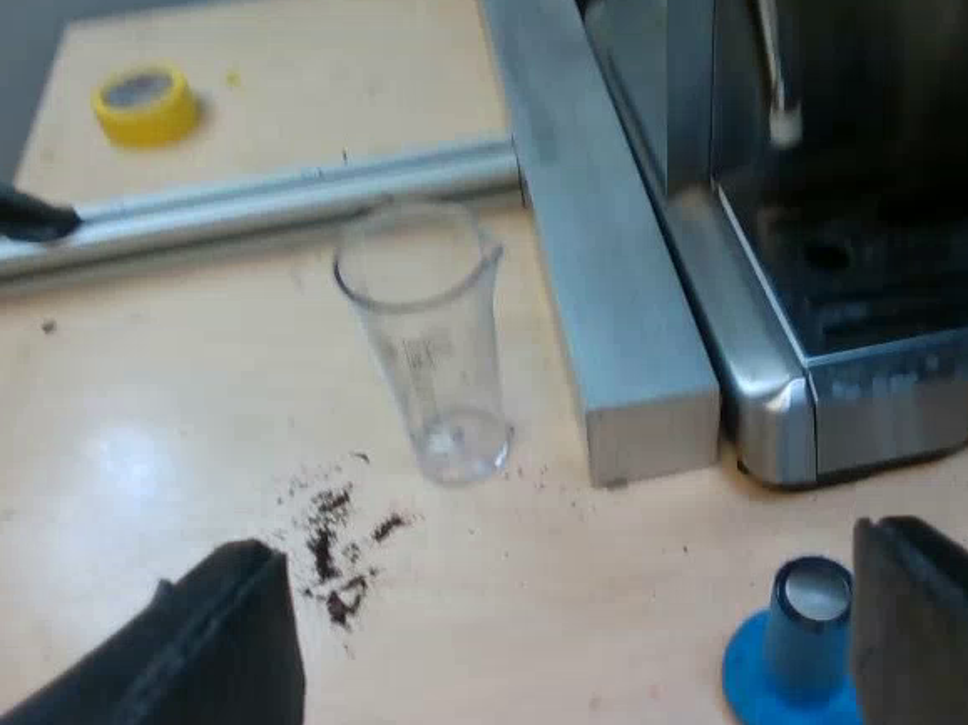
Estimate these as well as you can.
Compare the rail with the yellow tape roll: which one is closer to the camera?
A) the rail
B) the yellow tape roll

A) the rail

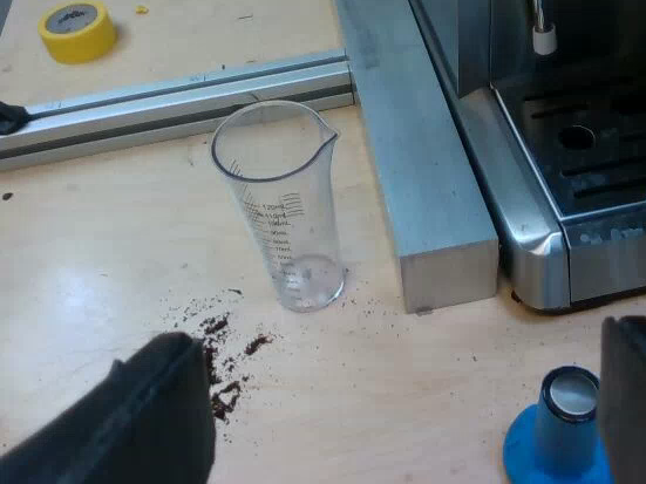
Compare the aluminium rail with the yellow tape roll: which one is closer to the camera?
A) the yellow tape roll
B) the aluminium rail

B) the aluminium rail

